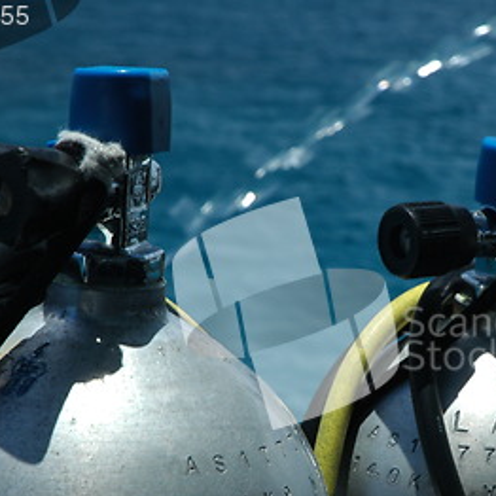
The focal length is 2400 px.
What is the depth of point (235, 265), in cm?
134.8
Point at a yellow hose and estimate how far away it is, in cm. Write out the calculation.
Position in the image: (353, 379)
Edge pixels: (324, 485), (421, 284)
Apparent span = √((421 − 324)² + (485 − 284)²) = 223 px
Real span ≈ 12.6 cm
Distance from the camera = focal length × real span ÷ apparent span = 2400 × 12.6 ÷ 223 = 135.6 cm
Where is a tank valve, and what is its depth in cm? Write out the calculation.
Position in the image: (141, 178)
Edge pixels: (122, 67), (125, 283)
Apparent span = √((125 − 122)² + (283 − 67)²) = 216 px
Real span ≈ 10.4 cm
Distance from the camera = focal length × real span ÷ apparent span = 2400 × 10.4 ÷ 216 = 115.6 cm
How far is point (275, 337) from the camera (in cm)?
134.8
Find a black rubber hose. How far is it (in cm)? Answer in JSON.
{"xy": [29, 288], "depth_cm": 114.9}
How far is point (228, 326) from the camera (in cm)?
131.3
